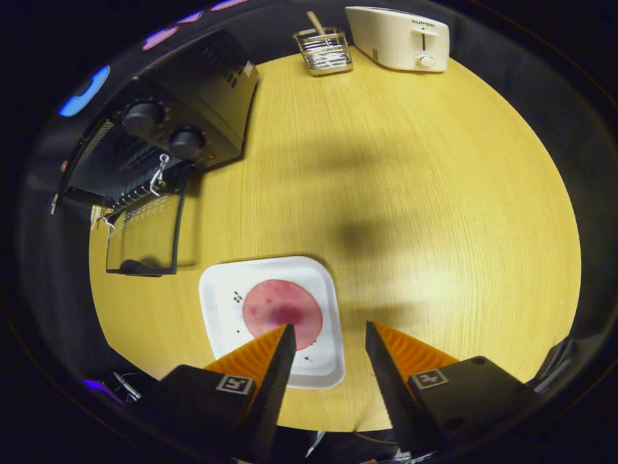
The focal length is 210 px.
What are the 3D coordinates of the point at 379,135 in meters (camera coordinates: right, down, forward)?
(0.085, -0.139, 0.222)

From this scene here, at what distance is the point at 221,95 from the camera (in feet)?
0.603

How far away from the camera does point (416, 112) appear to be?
0.217m

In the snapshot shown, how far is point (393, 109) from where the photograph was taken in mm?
227

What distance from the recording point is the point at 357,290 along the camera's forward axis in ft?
0.614

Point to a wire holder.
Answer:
[323, 50]

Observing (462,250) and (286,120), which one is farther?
(286,120)

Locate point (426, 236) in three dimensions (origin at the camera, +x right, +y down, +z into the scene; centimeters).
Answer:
(11.5, 0.5, 18.1)

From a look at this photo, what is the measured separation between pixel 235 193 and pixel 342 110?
19.9 centimetres

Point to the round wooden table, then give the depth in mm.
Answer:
(426, 193), 190 mm

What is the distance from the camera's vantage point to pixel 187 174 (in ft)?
0.731

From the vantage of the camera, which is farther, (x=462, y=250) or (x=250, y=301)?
(x=250, y=301)

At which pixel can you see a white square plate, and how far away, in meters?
(219, 303), 0.220 meters

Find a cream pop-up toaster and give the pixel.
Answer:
(401, 38)

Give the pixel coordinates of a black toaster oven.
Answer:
(181, 122)

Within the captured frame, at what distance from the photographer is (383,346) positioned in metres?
0.099

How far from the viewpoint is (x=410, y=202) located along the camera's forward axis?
193 mm

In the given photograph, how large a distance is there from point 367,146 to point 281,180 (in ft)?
0.370

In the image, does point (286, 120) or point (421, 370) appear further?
point (286, 120)

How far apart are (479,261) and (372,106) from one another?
271 mm

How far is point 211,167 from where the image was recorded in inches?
11.08

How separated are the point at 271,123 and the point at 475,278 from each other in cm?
35.6
